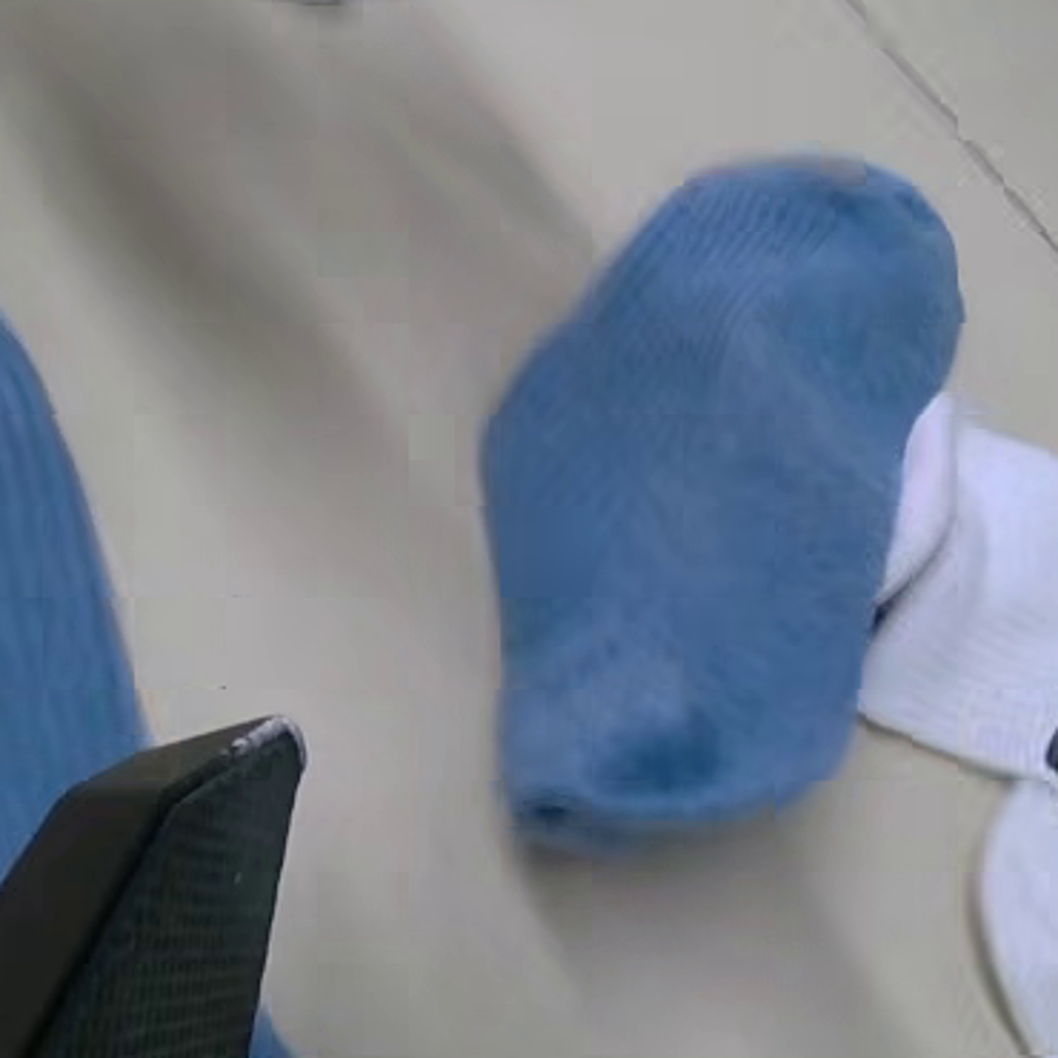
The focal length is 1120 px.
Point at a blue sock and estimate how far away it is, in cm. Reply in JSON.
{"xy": [696, 444], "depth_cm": 17.7}
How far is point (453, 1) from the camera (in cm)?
24.5
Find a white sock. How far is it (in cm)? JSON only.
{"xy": [1039, 607], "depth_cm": 21.0}
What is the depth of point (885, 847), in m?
0.181
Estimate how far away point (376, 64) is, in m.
0.227
